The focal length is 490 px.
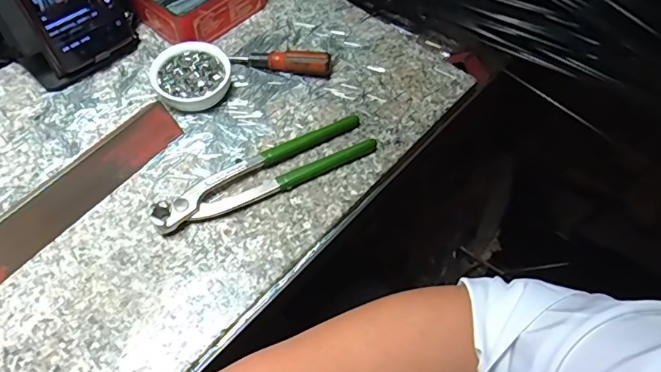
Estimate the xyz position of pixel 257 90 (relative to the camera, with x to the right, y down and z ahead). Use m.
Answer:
(-0.072, -0.095, 0.482)

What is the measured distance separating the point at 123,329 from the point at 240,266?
93 millimetres

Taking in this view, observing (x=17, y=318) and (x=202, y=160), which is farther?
(x=202, y=160)

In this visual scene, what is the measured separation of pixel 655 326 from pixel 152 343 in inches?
12.18

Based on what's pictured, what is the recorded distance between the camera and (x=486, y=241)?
3.129 ft

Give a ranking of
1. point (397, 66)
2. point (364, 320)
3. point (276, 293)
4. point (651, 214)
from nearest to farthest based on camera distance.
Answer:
point (364, 320), point (276, 293), point (397, 66), point (651, 214)

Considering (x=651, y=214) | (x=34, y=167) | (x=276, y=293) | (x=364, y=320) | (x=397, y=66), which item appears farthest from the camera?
(x=651, y=214)

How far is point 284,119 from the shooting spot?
464 mm

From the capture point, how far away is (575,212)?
125.9 cm

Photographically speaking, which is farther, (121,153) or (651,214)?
(651,214)

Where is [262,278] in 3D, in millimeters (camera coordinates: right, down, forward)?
(-53, 71, 378)

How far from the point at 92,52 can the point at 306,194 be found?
0.250 meters

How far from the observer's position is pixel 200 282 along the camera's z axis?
1.224 ft

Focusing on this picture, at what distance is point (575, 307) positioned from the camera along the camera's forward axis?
0.297m

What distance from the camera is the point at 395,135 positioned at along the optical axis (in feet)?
1.513

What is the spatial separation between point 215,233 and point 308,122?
0.141 meters

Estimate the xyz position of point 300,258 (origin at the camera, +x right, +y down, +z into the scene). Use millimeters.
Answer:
(-24, 57, 390)

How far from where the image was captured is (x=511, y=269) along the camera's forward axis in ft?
4.047

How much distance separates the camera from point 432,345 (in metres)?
0.319

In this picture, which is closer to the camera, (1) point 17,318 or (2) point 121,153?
(1) point 17,318

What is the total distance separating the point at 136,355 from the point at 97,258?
85 millimetres

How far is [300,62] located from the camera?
1.583 feet

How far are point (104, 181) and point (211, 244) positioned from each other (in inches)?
4.23
